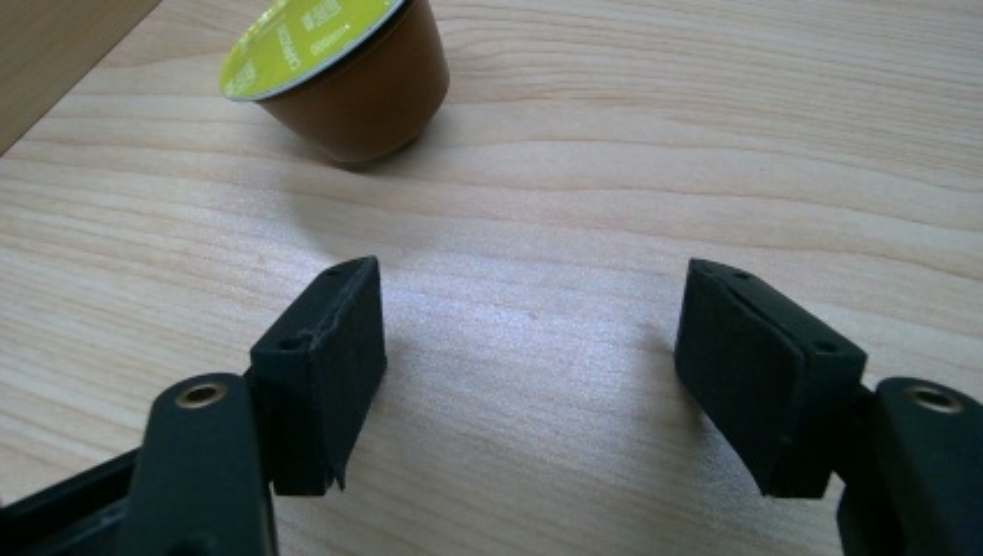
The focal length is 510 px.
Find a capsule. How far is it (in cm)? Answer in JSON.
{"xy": [341, 75], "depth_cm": 9.5}
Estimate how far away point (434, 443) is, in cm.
9.7
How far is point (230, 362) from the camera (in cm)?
10.5
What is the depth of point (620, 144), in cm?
13.6
